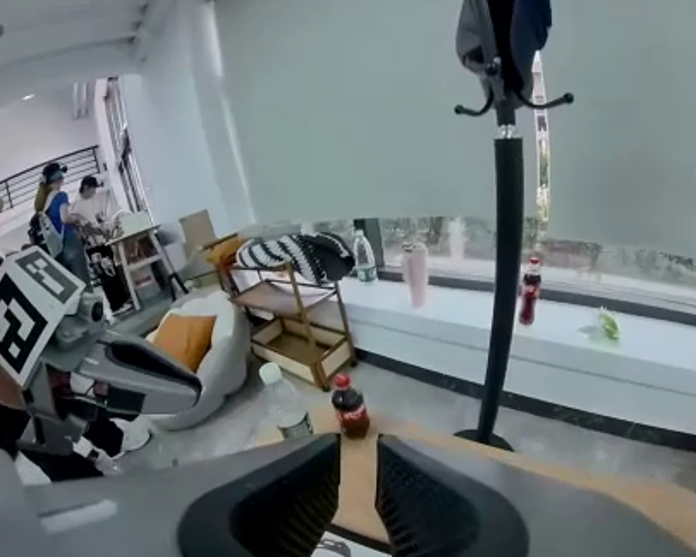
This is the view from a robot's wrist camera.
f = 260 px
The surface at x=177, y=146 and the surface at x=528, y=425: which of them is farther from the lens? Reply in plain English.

Looks like the surface at x=177, y=146.

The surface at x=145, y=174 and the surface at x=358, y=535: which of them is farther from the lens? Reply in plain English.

Looks like the surface at x=145, y=174.

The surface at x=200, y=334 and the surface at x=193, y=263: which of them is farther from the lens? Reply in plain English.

Looks like the surface at x=193, y=263.

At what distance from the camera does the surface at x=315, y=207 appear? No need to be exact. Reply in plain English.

It's about 1.4 m away.

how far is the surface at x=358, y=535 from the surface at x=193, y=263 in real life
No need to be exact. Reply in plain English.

Just about 2.1 m.

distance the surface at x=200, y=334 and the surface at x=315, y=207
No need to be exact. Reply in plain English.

That's roughly 0.9 m.

